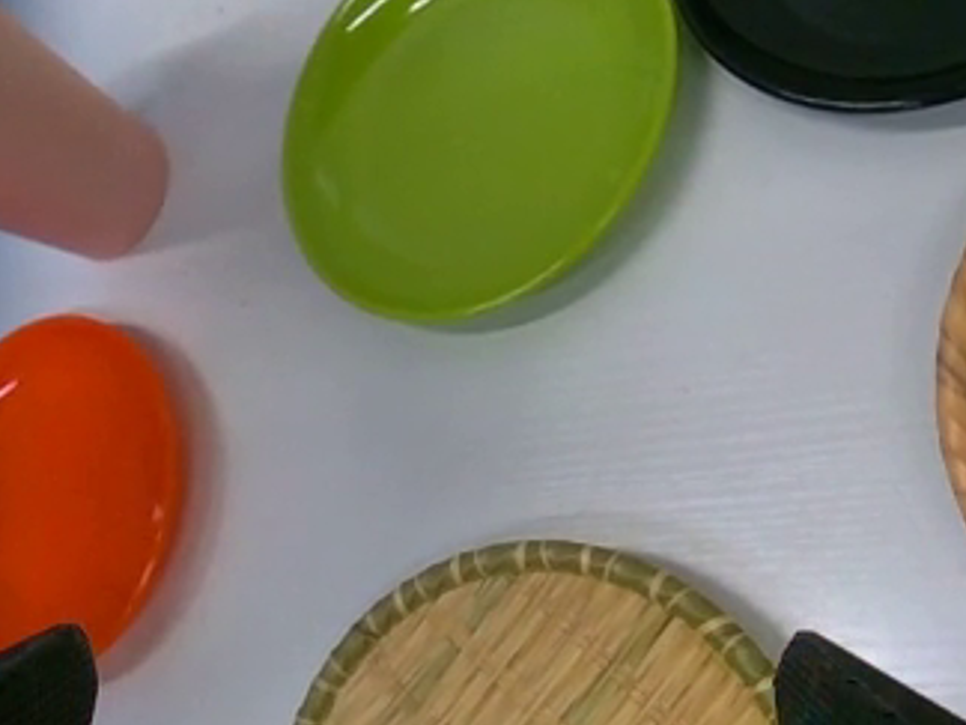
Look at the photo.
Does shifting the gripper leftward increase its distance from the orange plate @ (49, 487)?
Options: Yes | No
No
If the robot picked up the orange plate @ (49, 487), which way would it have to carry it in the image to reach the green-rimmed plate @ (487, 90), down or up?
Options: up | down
up
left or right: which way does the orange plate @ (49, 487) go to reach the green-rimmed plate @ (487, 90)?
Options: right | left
right
